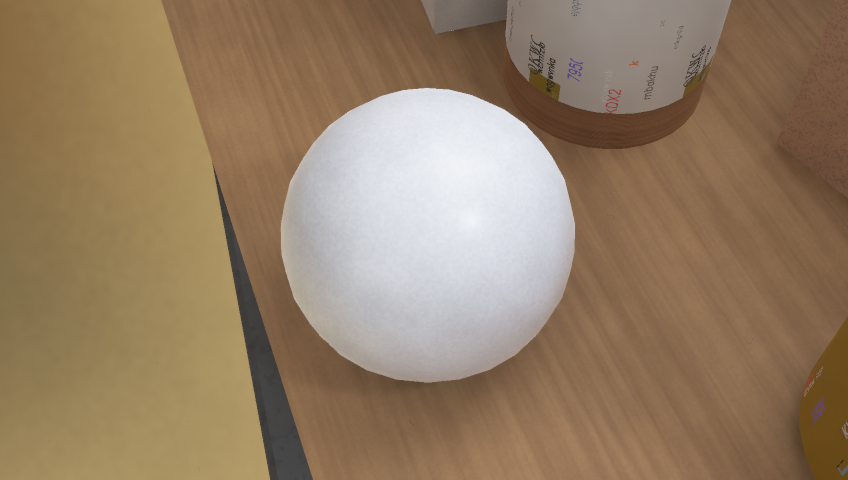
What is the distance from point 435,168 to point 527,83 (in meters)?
0.094

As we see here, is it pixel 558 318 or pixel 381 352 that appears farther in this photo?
pixel 558 318

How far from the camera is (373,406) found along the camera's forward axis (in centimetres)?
23.5

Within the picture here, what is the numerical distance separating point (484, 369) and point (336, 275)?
0.041 m

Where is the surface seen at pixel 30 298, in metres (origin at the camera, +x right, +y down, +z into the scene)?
(-0.498, 0.074, 1.231)

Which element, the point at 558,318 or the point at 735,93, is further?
the point at 735,93

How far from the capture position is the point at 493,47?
30.5 cm

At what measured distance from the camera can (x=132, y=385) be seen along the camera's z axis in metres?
1.159

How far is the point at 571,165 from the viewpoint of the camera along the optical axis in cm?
27.7

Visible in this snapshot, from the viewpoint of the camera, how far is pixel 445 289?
19.1cm

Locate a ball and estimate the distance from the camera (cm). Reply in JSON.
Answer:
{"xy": [427, 235], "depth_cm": 19.0}

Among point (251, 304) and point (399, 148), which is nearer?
point (399, 148)

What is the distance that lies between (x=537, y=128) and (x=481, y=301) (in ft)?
0.341

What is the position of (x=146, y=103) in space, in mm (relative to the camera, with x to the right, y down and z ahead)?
(-406, -200, 1421)

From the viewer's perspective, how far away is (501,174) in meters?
0.195

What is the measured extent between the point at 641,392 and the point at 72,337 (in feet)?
3.545

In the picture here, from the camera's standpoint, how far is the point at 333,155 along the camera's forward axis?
202 mm

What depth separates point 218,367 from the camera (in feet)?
3.841
